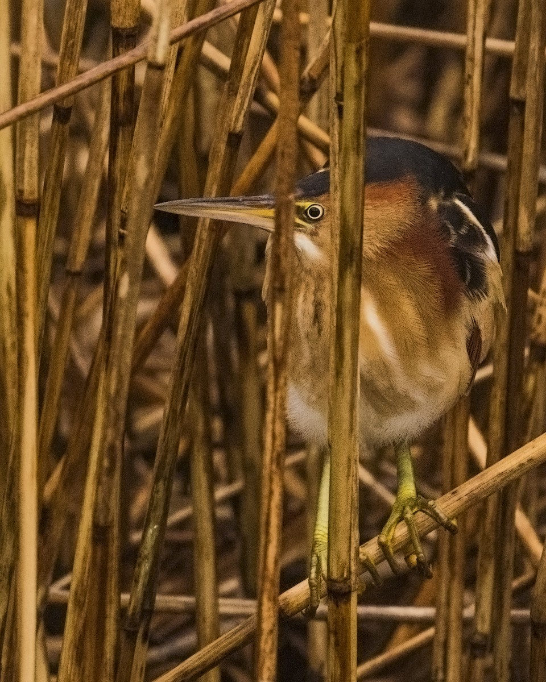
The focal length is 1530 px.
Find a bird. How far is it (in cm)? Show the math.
Pixel: (395, 317)
Edge pixels: (378, 579), (385, 136)
Size in pixels = sqrt((385 - 378)^2 + (579 - 136)^2) = 443 px
True size: about 16.6 cm
Distance = focal length * true size / size in pixels = 1530 * 16.6 / 443 = 57.3 cm
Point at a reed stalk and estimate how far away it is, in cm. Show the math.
Pixel: (110, 408)
Edge pixels: (81, 676), (167, 3)
Size in pixels = sqrt((167 - 81)^2 + (676 - 3)^2) = 678 px
True size: about 21.1 cm
Distance = focal length * true size / size in pixels = 1530 * 21.1 / 678 = 47.6 cm
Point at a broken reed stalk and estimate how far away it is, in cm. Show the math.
Pixel: (189, 324)
Edge pixels: (122, 678), (265, 0)
Size in pixels = sqrt((265 - 122)^2 + (678 - 0)^2) = 693 px
True size: about 22.8 cm
Distance = focal length * true size / size in pixels = 1530 * 22.8 / 693 = 50.3 cm
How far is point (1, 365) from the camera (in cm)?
49.3
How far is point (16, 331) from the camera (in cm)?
48.6
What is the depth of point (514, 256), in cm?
56.3
